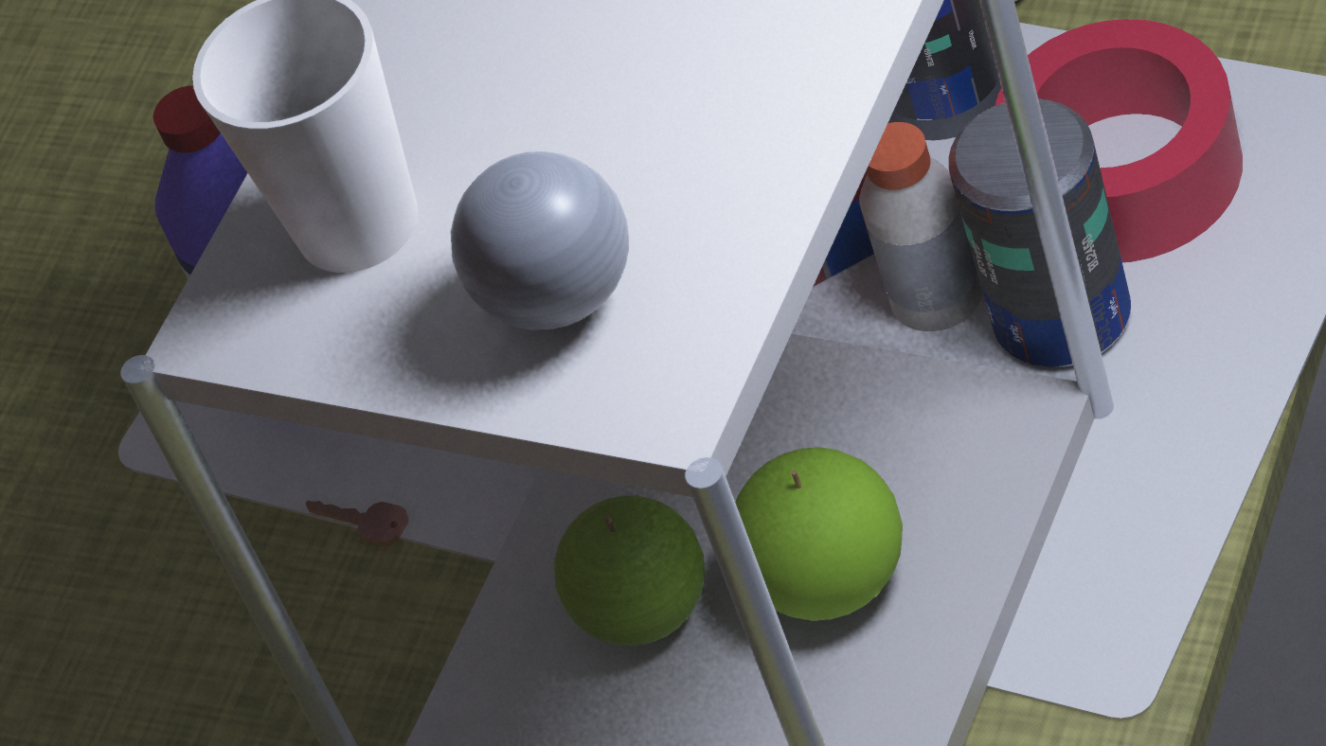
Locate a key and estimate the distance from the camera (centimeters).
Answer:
[368,522], 194.5 centimeters

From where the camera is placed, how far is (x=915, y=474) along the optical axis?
186.7 cm

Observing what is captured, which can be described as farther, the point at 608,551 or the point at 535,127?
the point at 608,551

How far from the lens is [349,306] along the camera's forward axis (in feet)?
5.172

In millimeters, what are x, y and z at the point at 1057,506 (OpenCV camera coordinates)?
(179, 61, 1857)

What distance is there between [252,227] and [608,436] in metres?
0.197

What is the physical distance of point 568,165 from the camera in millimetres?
1513

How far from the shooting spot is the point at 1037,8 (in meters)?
2.059

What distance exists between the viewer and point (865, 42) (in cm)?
159.9

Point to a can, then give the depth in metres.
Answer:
(1017, 236), 1.833 metres

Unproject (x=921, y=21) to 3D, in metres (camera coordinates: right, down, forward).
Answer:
(0.101, -0.138, 1.609)

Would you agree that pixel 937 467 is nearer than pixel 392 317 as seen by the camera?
No

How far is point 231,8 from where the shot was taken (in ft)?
7.215

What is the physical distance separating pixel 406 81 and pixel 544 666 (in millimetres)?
326

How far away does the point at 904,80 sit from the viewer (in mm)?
1602

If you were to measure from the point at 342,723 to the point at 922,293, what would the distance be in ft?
1.165

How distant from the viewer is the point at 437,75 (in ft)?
5.394

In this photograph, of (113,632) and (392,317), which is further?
(113,632)

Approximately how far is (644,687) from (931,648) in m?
0.130
